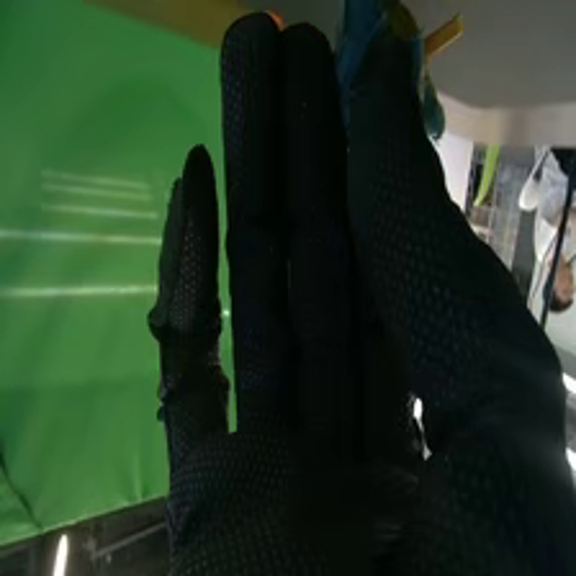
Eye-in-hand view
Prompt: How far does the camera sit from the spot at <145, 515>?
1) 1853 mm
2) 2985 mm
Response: 2

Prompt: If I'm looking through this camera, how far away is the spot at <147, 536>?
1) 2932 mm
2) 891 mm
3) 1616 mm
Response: 1

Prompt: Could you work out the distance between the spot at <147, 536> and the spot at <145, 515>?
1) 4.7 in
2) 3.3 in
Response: 1

